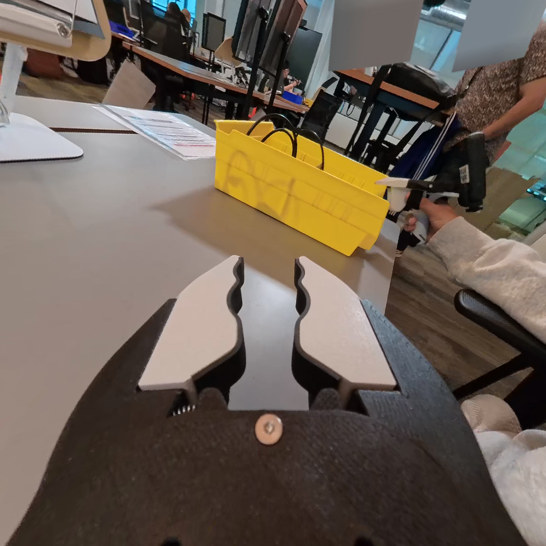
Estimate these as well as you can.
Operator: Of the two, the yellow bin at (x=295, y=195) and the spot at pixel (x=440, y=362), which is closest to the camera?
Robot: The yellow bin at (x=295, y=195)
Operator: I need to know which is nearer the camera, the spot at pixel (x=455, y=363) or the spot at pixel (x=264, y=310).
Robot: The spot at pixel (x=264, y=310)
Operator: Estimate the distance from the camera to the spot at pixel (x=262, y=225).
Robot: 36.4cm
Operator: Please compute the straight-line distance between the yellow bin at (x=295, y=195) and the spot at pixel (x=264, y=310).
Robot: 20.0cm
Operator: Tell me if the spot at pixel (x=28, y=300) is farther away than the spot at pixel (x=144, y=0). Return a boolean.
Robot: False
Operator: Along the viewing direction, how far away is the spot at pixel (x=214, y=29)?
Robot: 263.6cm
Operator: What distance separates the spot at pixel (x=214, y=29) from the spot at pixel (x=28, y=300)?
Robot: 377.9cm
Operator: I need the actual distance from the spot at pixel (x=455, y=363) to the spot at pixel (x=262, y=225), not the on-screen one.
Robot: 162.5cm
